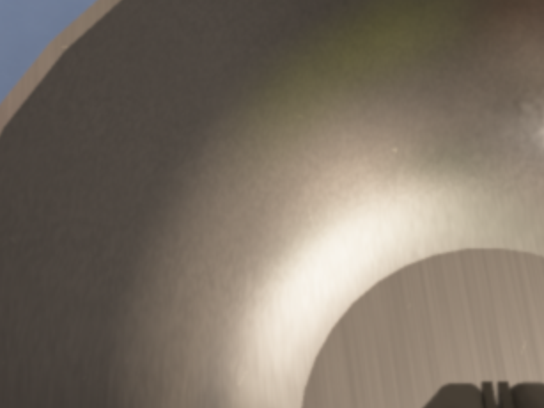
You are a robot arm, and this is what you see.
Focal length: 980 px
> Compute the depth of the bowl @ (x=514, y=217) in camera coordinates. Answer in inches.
~8.3 inches
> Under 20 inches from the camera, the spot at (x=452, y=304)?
Yep
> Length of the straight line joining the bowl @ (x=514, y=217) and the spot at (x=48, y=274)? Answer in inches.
~3.9 inches
